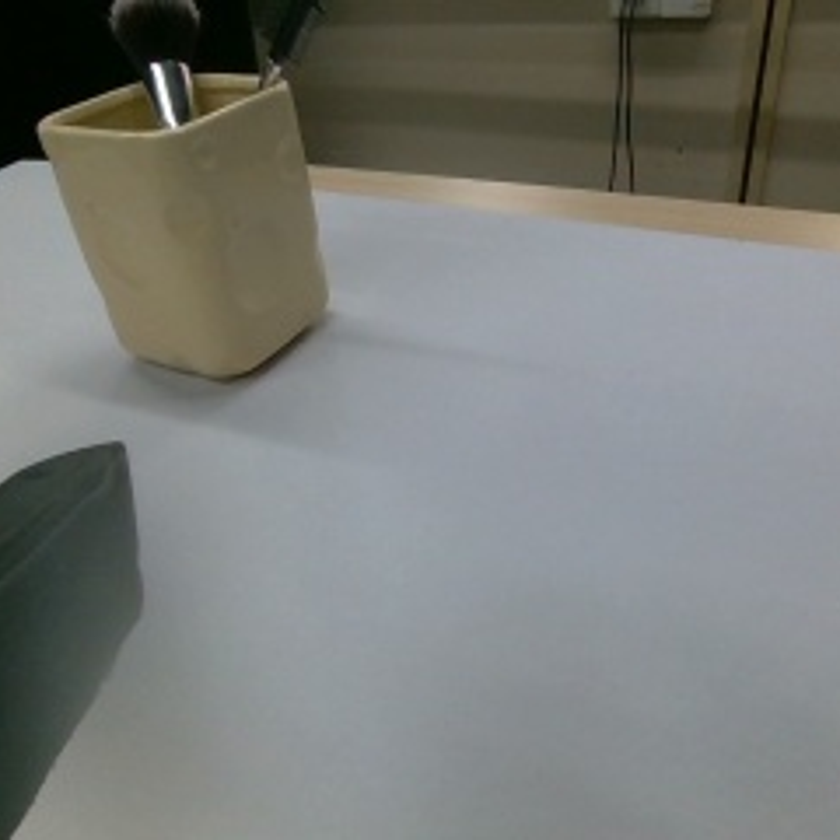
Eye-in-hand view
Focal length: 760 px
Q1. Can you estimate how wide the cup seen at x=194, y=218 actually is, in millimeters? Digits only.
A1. 96

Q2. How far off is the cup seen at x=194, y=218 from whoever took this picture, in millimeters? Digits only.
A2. 283

